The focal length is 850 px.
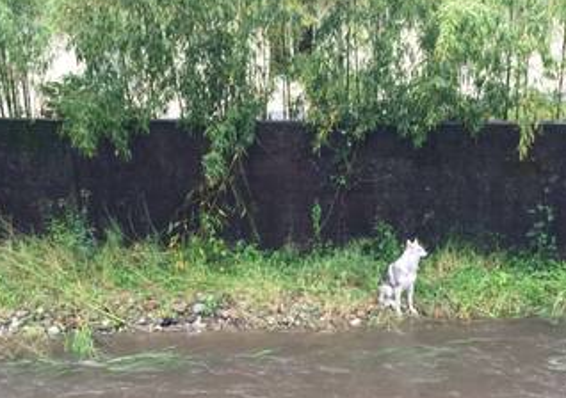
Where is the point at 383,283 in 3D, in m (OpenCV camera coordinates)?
(0.89, 0.74, 7.47)

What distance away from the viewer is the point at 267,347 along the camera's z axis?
23.0 ft

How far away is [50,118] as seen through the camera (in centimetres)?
842

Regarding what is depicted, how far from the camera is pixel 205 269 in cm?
802

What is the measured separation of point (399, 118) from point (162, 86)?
7.38 ft

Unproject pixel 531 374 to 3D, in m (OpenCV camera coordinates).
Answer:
(1.86, 1.31, 6.28)

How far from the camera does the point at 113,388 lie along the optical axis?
6.36 meters

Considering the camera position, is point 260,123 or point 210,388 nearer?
point 210,388

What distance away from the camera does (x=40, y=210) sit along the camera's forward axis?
8.55m

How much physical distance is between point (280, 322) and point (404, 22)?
114 inches

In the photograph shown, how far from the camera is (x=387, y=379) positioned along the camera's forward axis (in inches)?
249

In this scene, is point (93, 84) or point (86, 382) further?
point (93, 84)

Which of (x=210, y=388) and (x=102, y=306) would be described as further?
(x=102, y=306)

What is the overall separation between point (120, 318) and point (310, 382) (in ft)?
6.75

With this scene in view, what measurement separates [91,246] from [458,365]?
3.77 meters

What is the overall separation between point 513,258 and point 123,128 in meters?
3.86

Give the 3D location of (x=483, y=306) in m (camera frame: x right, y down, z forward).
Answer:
(1.76, 0.94, 7.40)

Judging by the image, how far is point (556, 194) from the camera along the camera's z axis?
7.75 metres

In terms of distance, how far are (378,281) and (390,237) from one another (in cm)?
52

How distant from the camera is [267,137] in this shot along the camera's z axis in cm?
808

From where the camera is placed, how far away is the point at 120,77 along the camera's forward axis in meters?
8.12
